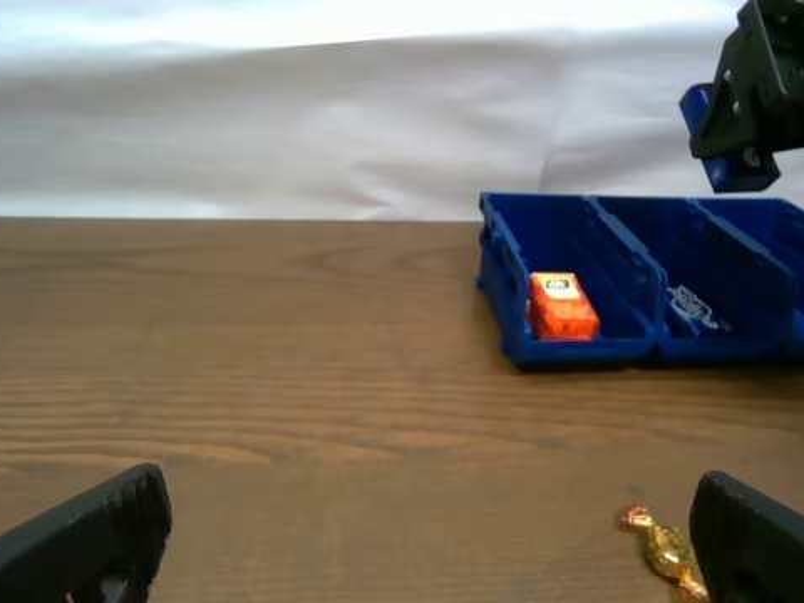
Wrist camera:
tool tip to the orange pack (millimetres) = 317
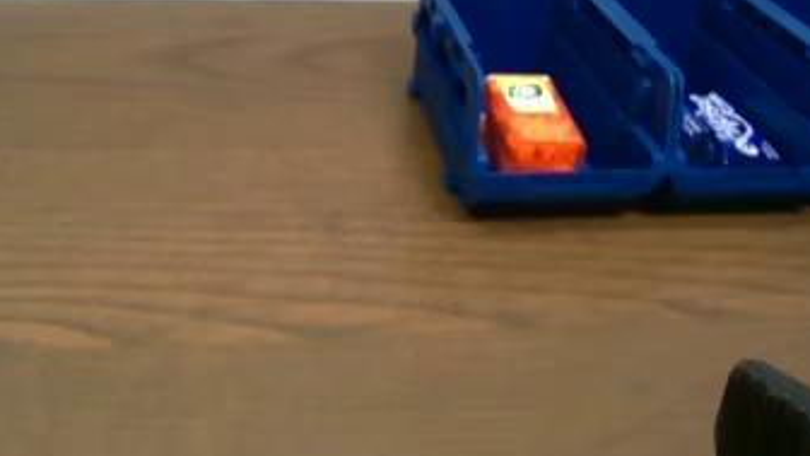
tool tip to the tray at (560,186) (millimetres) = 311
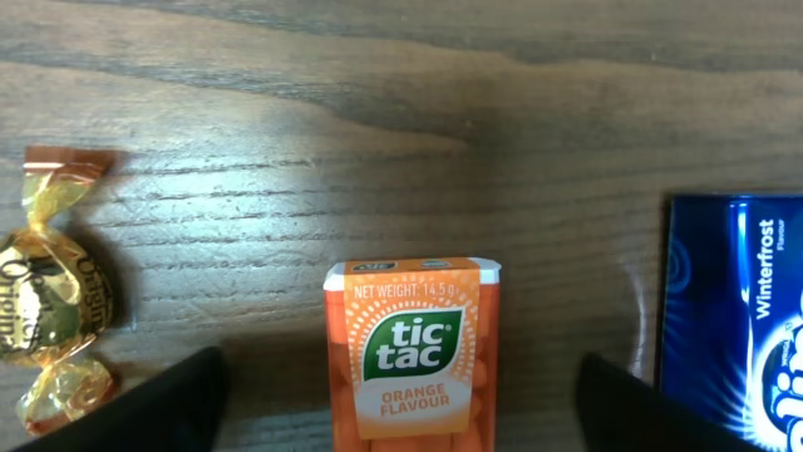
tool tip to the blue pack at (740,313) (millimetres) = 78
